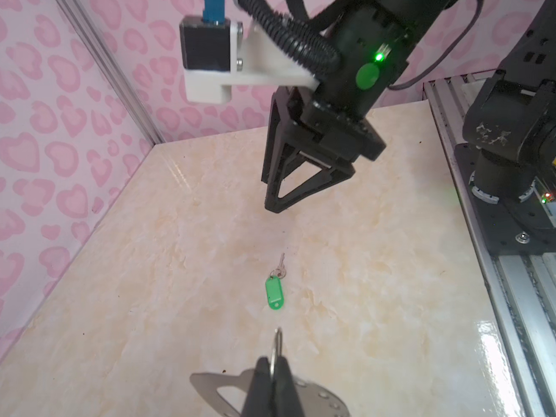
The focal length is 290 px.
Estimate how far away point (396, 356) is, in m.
0.308
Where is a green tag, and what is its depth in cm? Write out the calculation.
Location: (273, 283)
Edge pixels: (272, 276), (276, 309)
Apparent size = √((276 - 272)² + (309 - 276)²) = 33 px
Physical size ≈ 4.4 cm
Distance from the camera = focal length · physical size / apparent size = 290 · 4.4 / 33 = 38.7 cm
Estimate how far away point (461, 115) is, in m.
0.525
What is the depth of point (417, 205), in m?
0.425
